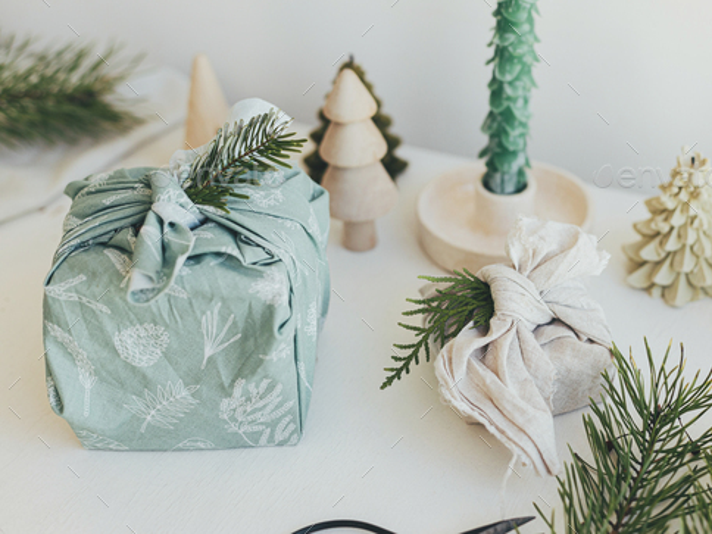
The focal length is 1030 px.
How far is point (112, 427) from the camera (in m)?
0.528
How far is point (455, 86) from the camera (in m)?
0.772
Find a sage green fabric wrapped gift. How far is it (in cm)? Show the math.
Location: (186, 309)
Opposite edges: (77, 433), (303, 174)
Size in pixels = sqrt((303 - 77)**2 + (433 - 174)**2) = 344 px
Actual size ~ 17.1 cm
Distance from the camera = focal length * actual size / size in pixels = 1030 * 17.1 / 344 = 51.2 cm
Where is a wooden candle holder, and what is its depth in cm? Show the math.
Location: (490, 214)
Opposite edges: (419, 230), (586, 190)
Size in pixels = sqrt((586 - 419)**2 + (230 - 190)**2) = 172 px
Actual size ~ 11.2 cm
Distance from the camera = focal length * actual size / size in pixels = 1030 * 11.2 / 172 = 67.1 cm
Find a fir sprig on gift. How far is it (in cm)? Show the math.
Location: (240, 158)
Opposite edges: (189, 196), (290, 121)
Size in pixels = sqrt((290 - 189)**2 + (196 - 121)**2) = 126 px
Actual size ~ 6.5 cm
Distance from the camera = focal length * actual size / size in pixels = 1030 * 6.5 / 126 = 53.1 cm
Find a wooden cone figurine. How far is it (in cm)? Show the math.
Location: (355, 162)
Opposite edges: (344, 69), (365, 250)
Size in pixels = sqrt((365 - 344)**2 + (250 - 69)**2) = 182 px
Actual size ~ 11.2 cm
Distance from the camera = focal length * actual size / size in pixels = 1030 * 11.2 / 182 = 63.4 cm
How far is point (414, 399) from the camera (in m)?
0.568
